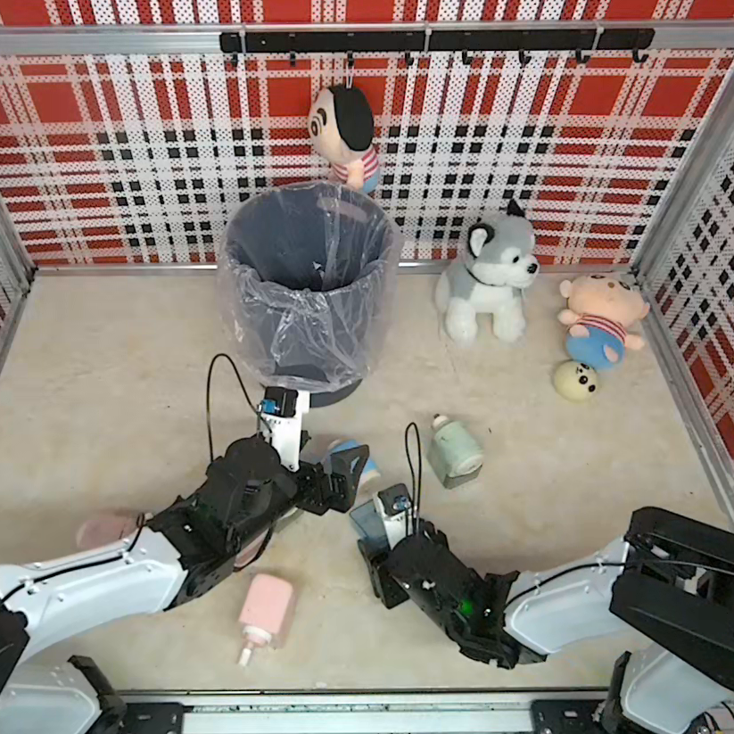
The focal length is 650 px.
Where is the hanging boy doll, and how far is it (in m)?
(352, 154), 0.948 m
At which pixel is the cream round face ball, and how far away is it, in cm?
(577, 382), 103.3 cm
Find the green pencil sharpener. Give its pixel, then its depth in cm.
(456, 453), 90.0 cm
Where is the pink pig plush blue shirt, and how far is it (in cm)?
(602, 313), 108.4 cm
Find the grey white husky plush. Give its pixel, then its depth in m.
(490, 279), 1.026 m
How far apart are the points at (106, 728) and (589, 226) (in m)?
1.09
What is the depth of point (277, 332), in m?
0.85
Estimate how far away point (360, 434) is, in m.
1.02
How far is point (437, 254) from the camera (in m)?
1.29
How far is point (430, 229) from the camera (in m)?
1.25
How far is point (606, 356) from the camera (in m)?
1.03
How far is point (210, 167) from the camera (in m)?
1.12
